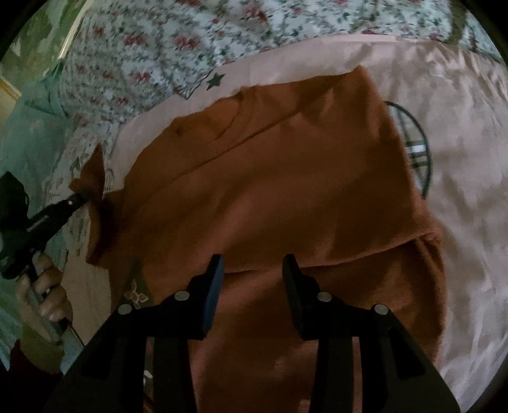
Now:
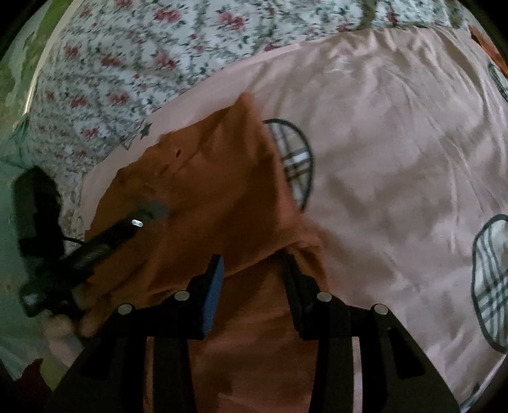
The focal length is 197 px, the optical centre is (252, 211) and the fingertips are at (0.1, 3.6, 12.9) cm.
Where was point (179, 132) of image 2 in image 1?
[268, 87]
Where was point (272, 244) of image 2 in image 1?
[405, 232]
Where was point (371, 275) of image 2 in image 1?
[471, 275]
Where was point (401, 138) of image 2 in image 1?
[492, 160]
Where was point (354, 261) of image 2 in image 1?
[461, 260]
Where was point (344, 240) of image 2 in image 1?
[456, 238]
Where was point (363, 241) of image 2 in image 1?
[469, 243]
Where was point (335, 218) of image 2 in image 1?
[449, 216]
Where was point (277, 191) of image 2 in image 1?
[405, 177]
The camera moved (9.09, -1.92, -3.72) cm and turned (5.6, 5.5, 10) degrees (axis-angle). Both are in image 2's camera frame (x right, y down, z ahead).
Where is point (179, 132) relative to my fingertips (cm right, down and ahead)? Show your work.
In image 1: (268, 87)
Lens distortion: too large to triangulate
Depth by eye ≈ 28.7 cm
Right of the camera ≈ -11.9 cm
Down from the camera ≈ -12.8 cm
From the fingertips = (right, down, depth) - fingertips = (-11.9, -12.8, 28.7) - (0.1, 3.6, 12.9) = (-12.0, -16.4, 15.8) cm
Would closing now pinch that exact spot? no
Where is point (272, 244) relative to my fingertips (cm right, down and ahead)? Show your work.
In image 1: (405, 232)
Lens distortion: too large to triangulate
Depth by eye ≈ 16.2 cm
Right of the camera = (x - centre x) · depth / focal length = (272 - 252) · 16.2 / 197 = 1.6 cm
Down from the camera = (y - centre y) · depth / focal length = (244 - 211) · 16.2 / 197 = 2.7 cm
From the fingertips = (right, down, depth) - fingertips = (1.6, 2.7, 16.2) - (0.1, 3.6, 12.9) = (1.5, -0.9, 3.3) cm
Would closing now pinch that exact spot? no
